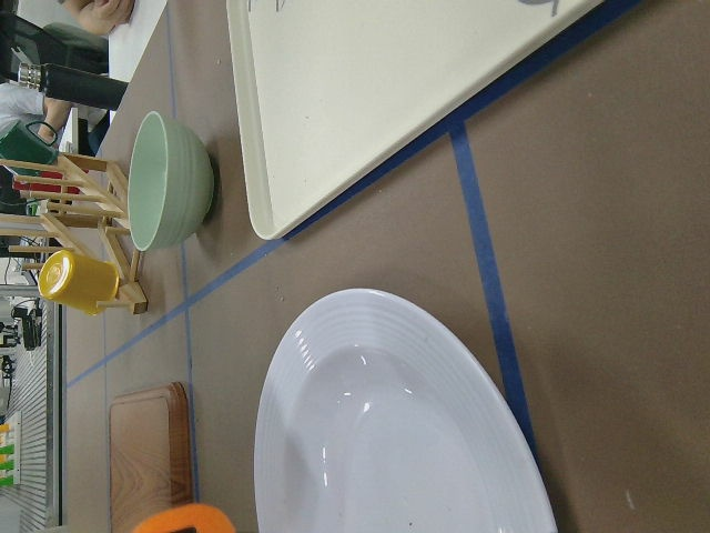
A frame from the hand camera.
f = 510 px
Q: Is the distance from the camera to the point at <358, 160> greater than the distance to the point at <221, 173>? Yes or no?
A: no
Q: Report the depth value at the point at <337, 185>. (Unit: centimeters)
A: Approximately 31.0 cm.
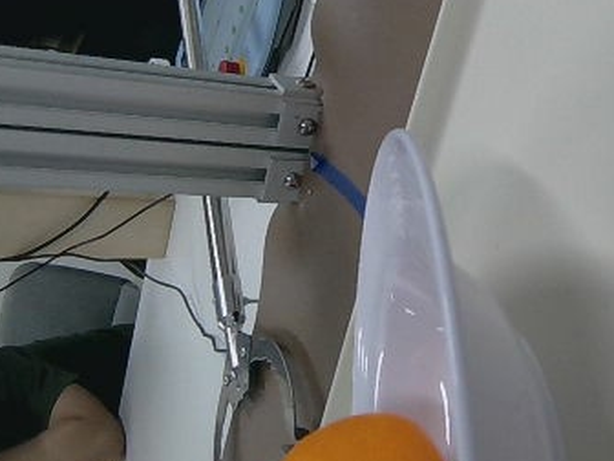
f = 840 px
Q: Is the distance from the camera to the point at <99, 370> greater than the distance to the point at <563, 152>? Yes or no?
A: yes
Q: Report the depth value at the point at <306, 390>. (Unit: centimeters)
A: Approximately 46.6 cm.
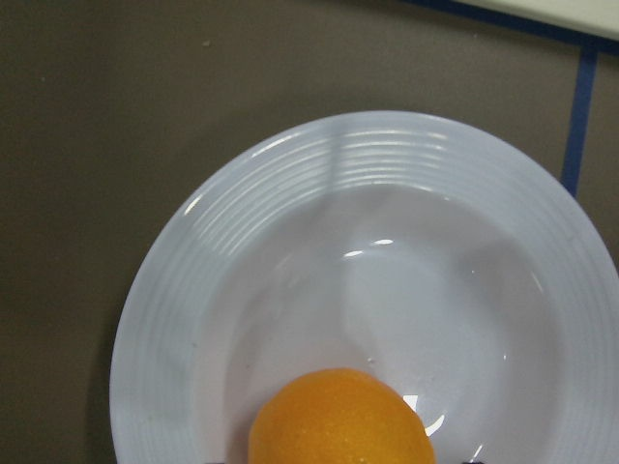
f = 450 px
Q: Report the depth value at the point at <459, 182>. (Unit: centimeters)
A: Approximately 19.1 cm.
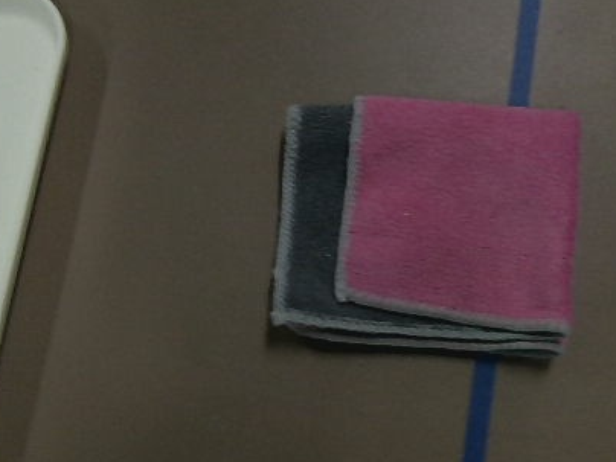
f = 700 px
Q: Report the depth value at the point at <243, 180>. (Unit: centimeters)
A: Approximately 34.6 cm.
